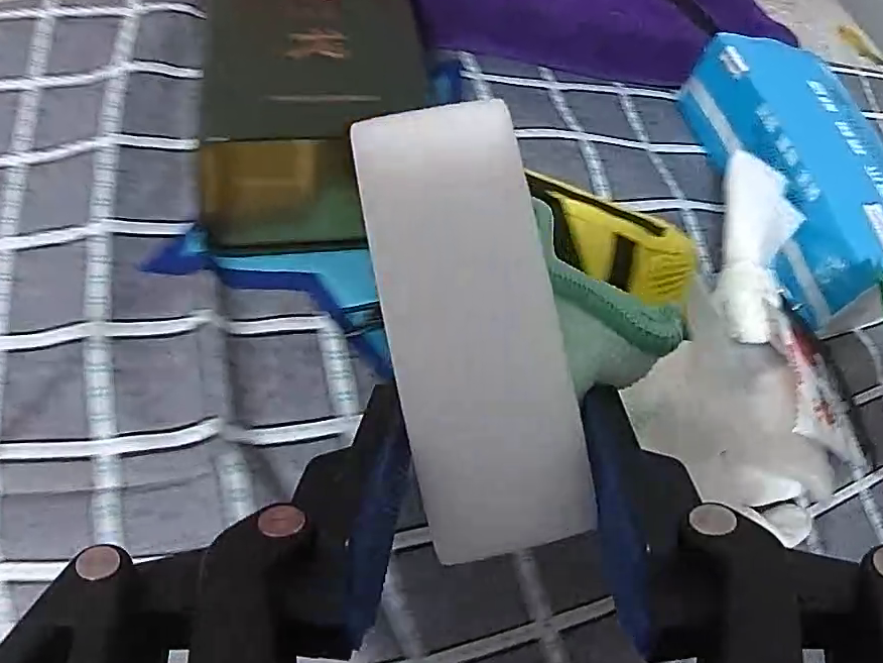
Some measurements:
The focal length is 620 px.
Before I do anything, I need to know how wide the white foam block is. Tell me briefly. Best guess: 3 cm.
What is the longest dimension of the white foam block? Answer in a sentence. I'd say 8 cm.
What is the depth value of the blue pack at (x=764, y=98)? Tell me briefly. Estimated at 28 cm.
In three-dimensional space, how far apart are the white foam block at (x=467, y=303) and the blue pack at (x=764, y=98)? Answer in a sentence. I get 23 cm.
